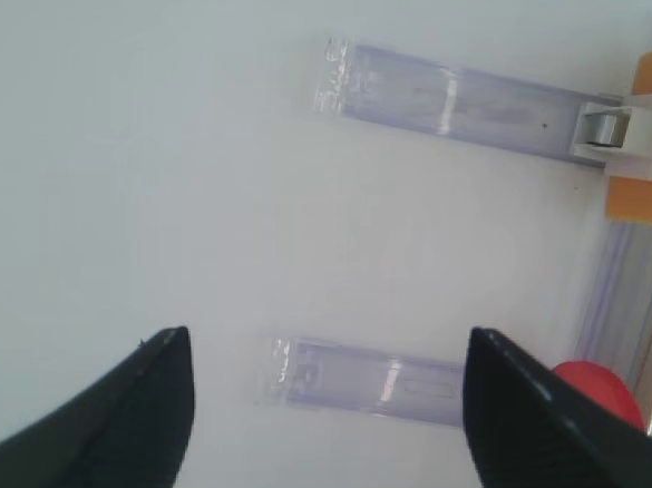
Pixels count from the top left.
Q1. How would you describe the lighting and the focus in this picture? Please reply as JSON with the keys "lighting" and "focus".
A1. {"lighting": "dim and even", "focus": "slightly soft"}

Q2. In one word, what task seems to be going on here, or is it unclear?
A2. Unclear

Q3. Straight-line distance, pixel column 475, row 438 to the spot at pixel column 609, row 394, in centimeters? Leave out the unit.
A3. 15.9

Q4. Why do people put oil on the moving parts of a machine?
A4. Oil reduces friction, so the parts move smoothly and wear out more slowly.

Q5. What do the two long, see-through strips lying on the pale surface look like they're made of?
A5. They look like they're made of clear plastic.

